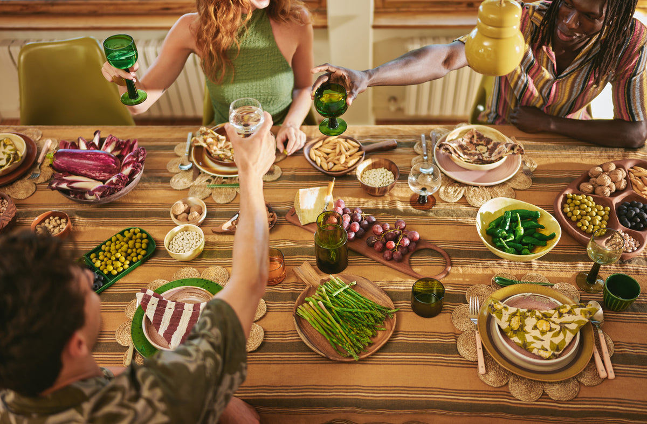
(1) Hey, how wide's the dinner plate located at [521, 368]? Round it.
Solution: ~1 foot.
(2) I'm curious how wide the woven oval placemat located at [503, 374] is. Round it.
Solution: ~1 foot.
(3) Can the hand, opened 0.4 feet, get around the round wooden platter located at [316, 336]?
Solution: No.
